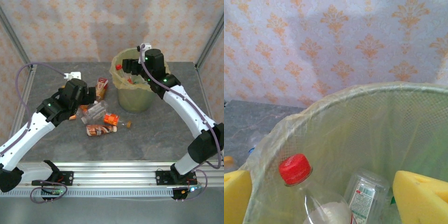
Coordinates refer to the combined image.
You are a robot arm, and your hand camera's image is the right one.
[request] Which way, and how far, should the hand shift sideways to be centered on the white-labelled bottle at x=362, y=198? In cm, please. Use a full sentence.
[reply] The side offset from the fingertips to the white-labelled bottle at x=362, y=198 works out to 5.8 cm right.
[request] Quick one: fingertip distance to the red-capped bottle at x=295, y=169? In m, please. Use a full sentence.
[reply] From the end effector fingertips to the red-capped bottle at x=295, y=169 it is 0.087 m.
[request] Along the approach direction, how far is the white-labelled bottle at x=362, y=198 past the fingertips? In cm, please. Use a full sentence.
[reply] The white-labelled bottle at x=362, y=198 lies ahead of the gripper tips, along the gripper axis, by 11.1 cm.
